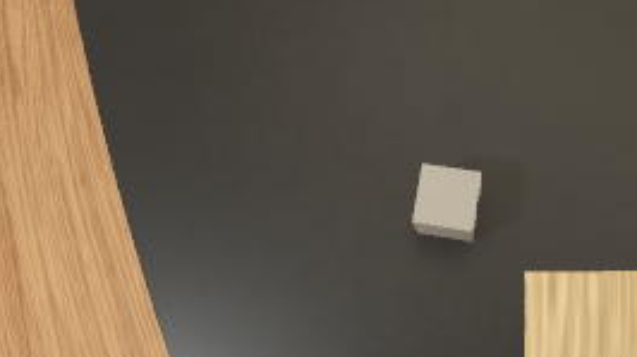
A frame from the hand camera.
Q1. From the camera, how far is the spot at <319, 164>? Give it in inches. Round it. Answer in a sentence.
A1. Seen from the camera, the spot at <319, 164> lies at a depth of 12 inches.

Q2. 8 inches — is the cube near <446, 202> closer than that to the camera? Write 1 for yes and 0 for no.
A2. 0

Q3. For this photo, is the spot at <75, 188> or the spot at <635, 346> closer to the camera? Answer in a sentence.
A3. Looking at the spot at <75, 188> and the spot at <635, 346>, what sits nearer the lens is the spot at <635, 346>.

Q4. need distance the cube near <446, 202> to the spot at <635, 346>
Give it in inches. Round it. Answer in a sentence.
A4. The estimated distance from the spot at <635, 346> to the cube near <446, 202> is 5 inches.

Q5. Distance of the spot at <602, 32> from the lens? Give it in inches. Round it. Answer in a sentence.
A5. Measured from the camera, the spot at <602, 32> is 11 inches away.

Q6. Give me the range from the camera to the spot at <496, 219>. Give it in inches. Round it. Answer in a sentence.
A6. In this image, the depth of the spot at <496, 219> is roughly 11 inches.

